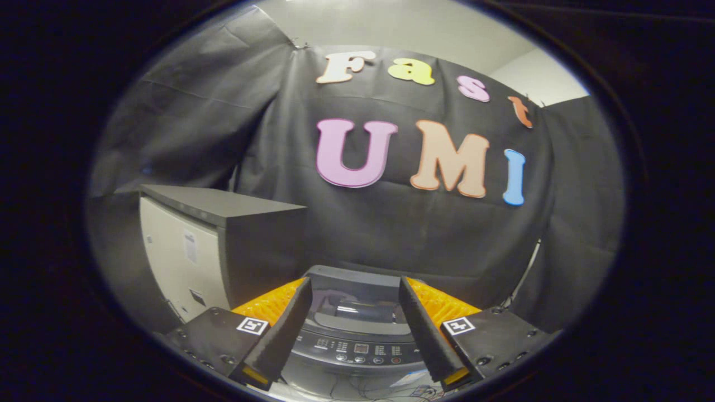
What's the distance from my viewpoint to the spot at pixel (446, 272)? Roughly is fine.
It's 62 cm away.
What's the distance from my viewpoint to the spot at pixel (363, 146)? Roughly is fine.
It's 63 cm away.
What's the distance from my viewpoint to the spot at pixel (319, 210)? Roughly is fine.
It's 65 cm away.
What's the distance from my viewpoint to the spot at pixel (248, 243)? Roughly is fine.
It's 24 cm away.
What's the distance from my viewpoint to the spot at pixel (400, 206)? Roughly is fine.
It's 63 cm away.
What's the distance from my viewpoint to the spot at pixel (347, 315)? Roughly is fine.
It's 37 cm away.
